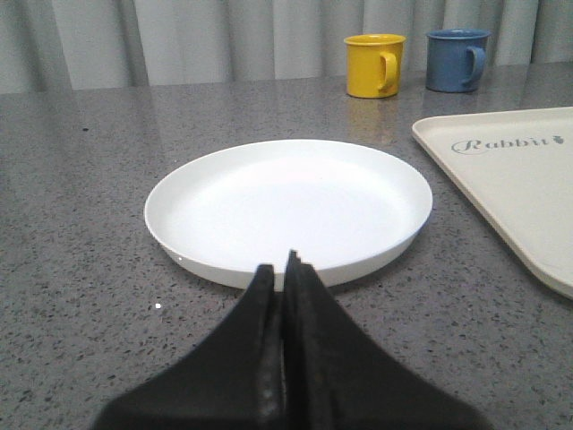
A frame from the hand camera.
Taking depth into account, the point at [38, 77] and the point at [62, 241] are 20.7 inches apart.
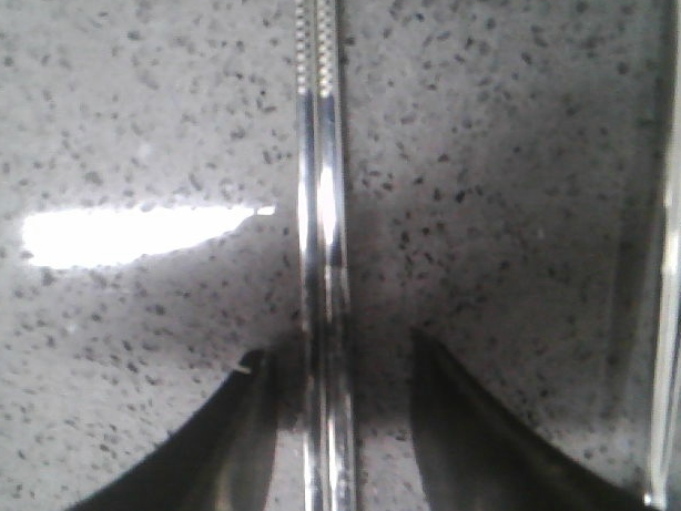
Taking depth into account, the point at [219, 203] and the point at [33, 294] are 1.8 inches apart.
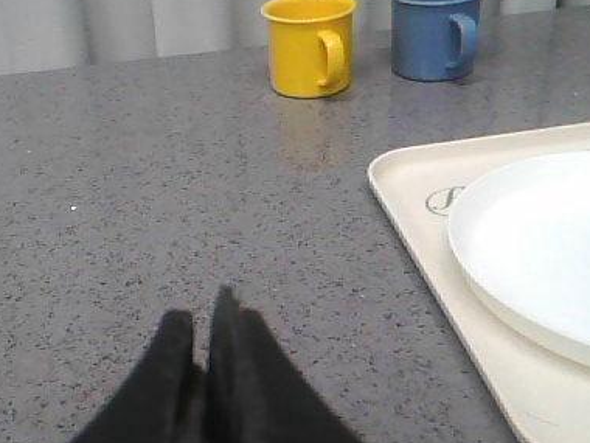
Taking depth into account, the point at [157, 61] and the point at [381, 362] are 18.3 inches apart.
